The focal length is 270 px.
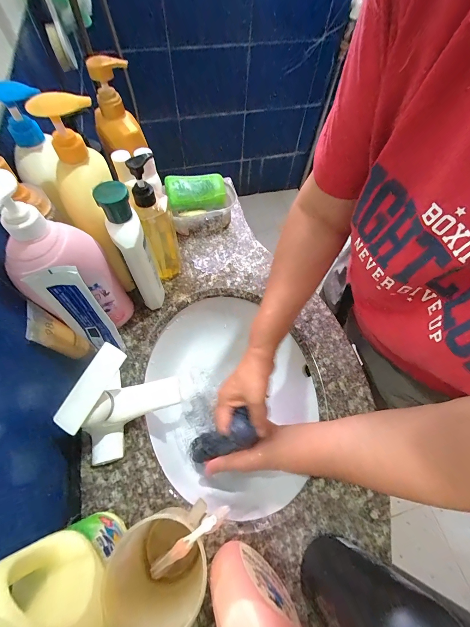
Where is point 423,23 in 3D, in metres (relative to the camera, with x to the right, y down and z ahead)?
(0.120, -0.184, 0.170)

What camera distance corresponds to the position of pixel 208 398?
551mm

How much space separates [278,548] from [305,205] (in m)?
0.44

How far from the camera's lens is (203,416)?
534mm

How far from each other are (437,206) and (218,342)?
0.46m

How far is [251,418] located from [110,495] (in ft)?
0.70

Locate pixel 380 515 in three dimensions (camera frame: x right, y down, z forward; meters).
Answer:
(0.195, 0.269, 0.357)

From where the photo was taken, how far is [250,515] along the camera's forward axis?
38.2 centimetres

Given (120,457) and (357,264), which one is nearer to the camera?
(357,264)

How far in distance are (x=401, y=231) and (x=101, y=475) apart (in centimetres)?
46.1

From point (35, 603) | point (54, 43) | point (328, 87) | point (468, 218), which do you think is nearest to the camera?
point (468, 218)

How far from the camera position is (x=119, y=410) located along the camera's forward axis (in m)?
0.36

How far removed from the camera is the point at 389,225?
0.811 ft

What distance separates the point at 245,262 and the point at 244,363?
24.9 cm

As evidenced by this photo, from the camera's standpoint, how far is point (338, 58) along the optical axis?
3.901 ft

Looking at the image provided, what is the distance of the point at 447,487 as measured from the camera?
0.23m

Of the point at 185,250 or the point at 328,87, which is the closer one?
the point at 185,250

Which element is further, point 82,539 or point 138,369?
point 138,369

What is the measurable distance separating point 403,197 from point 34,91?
15.47 inches

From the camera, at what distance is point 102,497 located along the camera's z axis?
0.36m

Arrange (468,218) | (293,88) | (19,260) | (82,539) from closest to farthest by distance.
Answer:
(468,218) → (82,539) → (19,260) → (293,88)

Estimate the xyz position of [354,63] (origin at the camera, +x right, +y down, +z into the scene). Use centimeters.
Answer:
(9.7, -20.3, 21.7)

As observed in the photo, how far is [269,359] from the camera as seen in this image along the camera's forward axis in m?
0.37
